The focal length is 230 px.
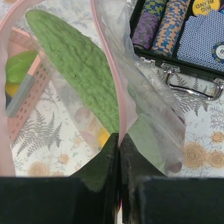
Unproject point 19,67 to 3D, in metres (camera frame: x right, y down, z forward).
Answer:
(-0.164, -0.079, 0.405)

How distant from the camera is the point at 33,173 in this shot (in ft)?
1.436

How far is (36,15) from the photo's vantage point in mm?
163

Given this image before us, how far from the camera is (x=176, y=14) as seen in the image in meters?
0.404

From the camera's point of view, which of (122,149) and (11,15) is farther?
(11,15)

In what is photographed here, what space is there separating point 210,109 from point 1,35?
0.359 metres

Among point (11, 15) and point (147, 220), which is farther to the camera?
point (11, 15)

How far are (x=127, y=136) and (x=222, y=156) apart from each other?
0.317 m

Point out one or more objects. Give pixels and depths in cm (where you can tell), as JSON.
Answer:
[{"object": "zip-top bag", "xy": [148, 102]}, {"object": "long green cucumber", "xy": [75, 61], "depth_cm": 17.0}, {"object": "open black case", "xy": [221, 30], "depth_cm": 40.3}]

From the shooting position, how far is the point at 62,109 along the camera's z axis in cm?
45.4

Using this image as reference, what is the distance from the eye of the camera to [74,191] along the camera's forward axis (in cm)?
3.3

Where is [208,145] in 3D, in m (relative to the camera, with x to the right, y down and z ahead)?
(0.171, 0.059, 0.393)

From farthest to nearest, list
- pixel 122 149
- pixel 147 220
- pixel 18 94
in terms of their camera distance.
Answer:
pixel 18 94 → pixel 122 149 → pixel 147 220

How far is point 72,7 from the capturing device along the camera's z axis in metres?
0.499

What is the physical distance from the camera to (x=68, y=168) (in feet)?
1.403

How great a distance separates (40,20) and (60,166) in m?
0.319

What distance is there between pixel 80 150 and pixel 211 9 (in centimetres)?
36.2

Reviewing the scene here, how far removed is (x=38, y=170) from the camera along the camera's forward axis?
43.7 centimetres
